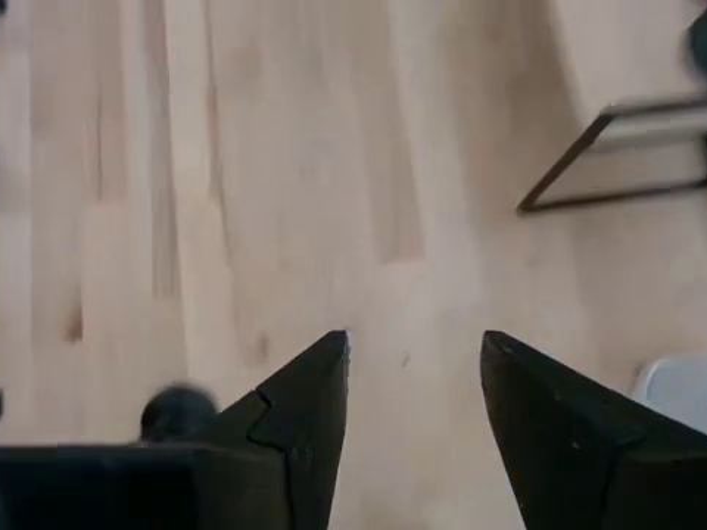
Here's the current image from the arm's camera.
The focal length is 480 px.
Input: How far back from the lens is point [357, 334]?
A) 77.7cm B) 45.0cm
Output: B
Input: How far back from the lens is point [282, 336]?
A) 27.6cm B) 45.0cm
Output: B
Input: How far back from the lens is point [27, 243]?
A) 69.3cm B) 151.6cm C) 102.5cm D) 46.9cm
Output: D
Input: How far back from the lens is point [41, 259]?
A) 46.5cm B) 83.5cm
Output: A
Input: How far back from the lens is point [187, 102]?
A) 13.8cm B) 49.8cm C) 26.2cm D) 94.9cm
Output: B
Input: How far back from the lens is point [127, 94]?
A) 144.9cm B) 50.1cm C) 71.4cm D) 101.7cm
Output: B
